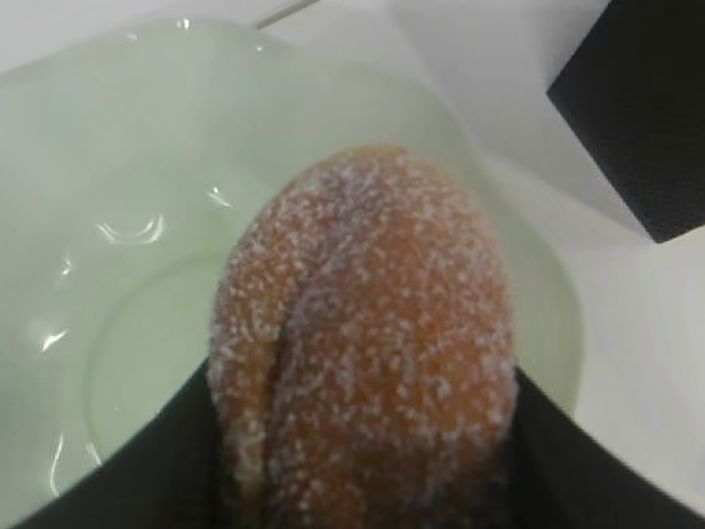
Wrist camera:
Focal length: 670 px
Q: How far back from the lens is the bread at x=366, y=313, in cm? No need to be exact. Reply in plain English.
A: The z-distance from the camera to the bread at x=366, y=313 is 9 cm.
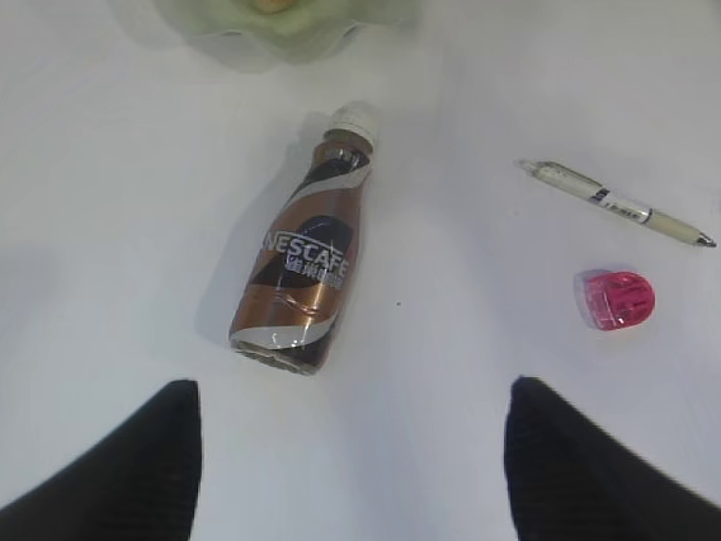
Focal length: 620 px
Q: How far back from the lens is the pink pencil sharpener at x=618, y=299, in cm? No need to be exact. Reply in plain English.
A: The z-distance from the camera to the pink pencil sharpener at x=618, y=299 is 42 cm.
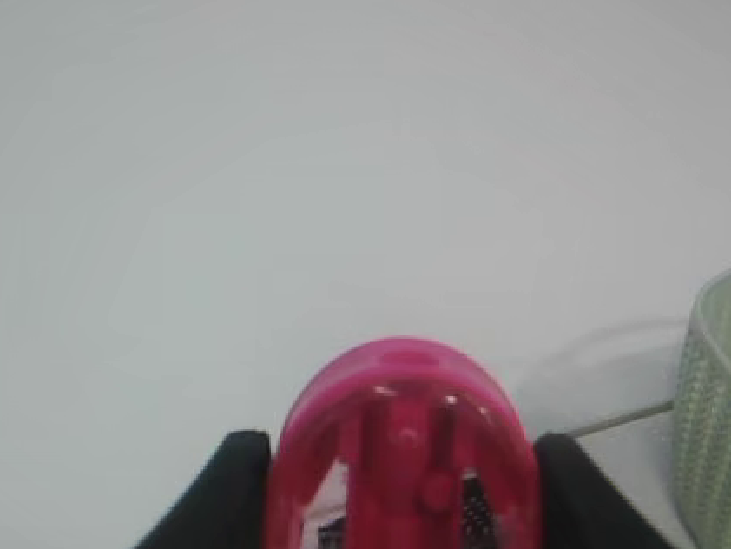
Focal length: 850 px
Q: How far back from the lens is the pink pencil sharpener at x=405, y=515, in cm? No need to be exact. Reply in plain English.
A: The z-distance from the camera to the pink pencil sharpener at x=405, y=515 is 11 cm.
